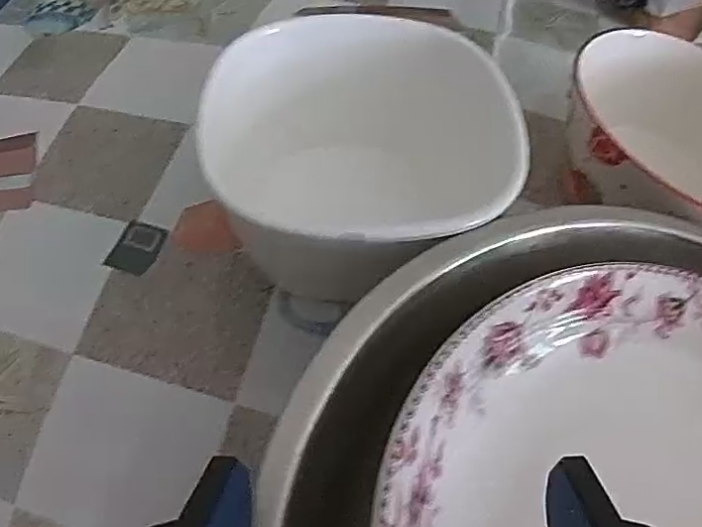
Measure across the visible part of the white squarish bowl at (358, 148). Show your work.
Physical span ≈ 10.8 cm
Edges: (193, 135), (526, 181)
Span in the image = √((526 - 193)² + (181 - 135)²) = 336 px
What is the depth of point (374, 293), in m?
0.166
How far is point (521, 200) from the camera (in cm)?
26.8
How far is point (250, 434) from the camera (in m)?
0.202
